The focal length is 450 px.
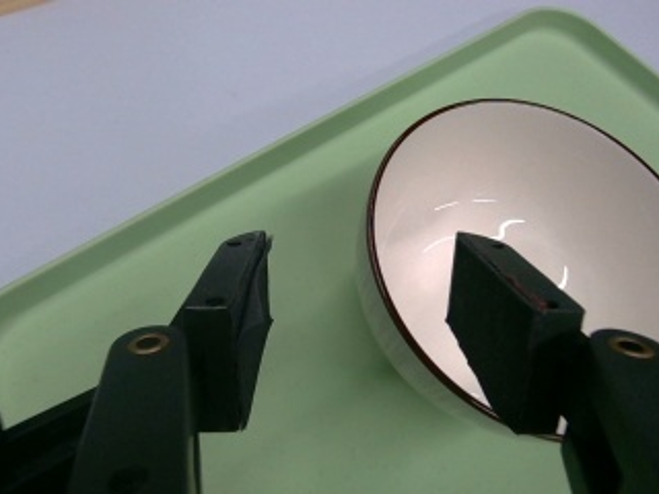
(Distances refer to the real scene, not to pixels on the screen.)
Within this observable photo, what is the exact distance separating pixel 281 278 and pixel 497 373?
0.168m

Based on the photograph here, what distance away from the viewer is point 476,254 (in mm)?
99

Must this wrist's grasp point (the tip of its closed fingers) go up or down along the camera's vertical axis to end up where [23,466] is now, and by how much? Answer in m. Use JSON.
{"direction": "down", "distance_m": 0.025}

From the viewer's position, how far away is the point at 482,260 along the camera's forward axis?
0.313ft

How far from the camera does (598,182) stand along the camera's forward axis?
0.221 metres

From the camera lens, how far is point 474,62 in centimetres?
32.5

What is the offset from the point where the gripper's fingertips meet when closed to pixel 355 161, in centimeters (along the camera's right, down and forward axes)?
(0.9, -6.1, 16.8)

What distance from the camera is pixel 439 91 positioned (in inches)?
12.23

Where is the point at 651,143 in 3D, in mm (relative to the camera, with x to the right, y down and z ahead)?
(231, -75, 325)

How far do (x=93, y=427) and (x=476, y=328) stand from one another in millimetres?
76

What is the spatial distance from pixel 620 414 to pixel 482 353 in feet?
0.114

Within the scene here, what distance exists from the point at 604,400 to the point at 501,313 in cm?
2.4

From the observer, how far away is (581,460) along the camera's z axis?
0.072 m

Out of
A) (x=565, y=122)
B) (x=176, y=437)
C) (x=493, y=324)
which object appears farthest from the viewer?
(x=565, y=122)

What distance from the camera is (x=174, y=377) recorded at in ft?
0.211

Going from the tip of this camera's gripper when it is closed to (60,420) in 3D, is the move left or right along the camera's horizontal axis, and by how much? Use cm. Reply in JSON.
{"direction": "left", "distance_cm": 4.8}

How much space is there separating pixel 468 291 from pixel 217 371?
0.060 metres

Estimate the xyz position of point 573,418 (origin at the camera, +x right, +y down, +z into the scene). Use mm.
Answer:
(42, 29, 77)

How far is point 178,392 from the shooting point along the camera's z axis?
6.2 cm

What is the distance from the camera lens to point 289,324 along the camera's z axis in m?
0.238

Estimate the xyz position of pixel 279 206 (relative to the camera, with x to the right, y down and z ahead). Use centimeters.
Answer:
(-3.0, -2.4, 26.2)

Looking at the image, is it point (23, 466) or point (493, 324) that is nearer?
point (23, 466)

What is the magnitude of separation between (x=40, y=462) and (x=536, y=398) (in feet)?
0.268

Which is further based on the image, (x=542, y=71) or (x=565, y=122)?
(x=542, y=71)

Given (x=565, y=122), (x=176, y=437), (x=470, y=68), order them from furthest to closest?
1. (x=470, y=68)
2. (x=565, y=122)
3. (x=176, y=437)

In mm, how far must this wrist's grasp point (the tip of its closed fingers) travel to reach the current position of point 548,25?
342

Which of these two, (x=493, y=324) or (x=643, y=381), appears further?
(x=493, y=324)
